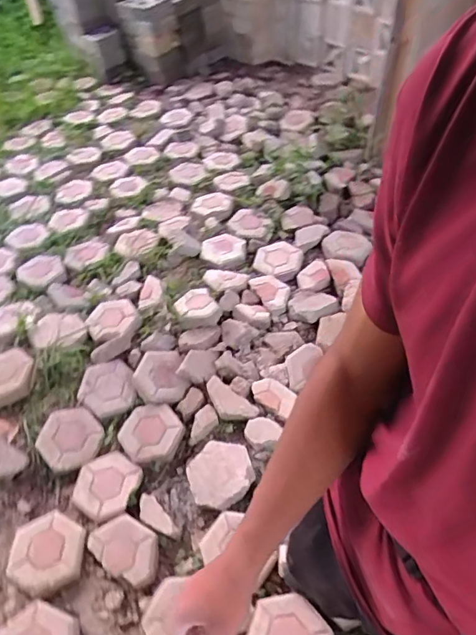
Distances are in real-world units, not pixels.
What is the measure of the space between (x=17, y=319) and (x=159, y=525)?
944 mm

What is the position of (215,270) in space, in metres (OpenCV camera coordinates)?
(-0.101, -0.208, 2.073)

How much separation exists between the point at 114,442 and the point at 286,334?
0.743 m

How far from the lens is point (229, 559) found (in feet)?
1.692

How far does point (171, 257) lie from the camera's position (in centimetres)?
213.0

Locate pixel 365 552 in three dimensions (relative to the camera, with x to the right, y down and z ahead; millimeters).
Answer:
(127, 235, 480)

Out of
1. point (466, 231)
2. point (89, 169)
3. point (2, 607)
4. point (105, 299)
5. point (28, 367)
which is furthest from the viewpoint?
point (89, 169)

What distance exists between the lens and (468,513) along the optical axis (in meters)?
0.292

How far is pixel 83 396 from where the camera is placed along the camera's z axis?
65.44 inches

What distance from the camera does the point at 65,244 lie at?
87.23 inches

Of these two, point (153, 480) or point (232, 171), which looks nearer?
point (153, 480)

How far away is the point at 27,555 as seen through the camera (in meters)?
1.326

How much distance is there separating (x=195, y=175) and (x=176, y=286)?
0.936 m

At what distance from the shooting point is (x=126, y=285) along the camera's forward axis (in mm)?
2007

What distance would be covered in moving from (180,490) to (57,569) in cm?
40.4

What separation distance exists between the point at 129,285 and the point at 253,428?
83.7 cm

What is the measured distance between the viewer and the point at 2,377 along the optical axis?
1.687 metres

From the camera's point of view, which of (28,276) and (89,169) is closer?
(28,276)

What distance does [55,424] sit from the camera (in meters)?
1.570

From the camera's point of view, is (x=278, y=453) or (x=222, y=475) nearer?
(x=278, y=453)

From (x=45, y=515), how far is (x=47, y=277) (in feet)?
3.373

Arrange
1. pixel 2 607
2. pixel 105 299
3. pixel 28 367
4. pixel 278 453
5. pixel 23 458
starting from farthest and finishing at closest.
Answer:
1. pixel 105 299
2. pixel 28 367
3. pixel 23 458
4. pixel 2 607
5. pixel 278 453

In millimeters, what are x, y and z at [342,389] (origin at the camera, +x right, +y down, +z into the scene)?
(98, 67, 449)
